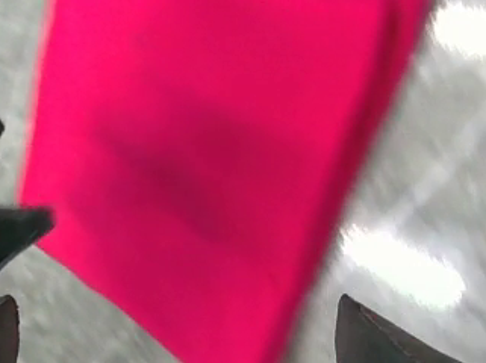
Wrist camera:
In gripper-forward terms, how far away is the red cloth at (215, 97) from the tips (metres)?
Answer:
I'd say 0.182 m.
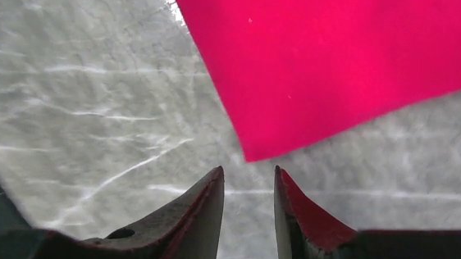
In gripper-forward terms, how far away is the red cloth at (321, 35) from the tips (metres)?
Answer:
I'd say 0.069 m.
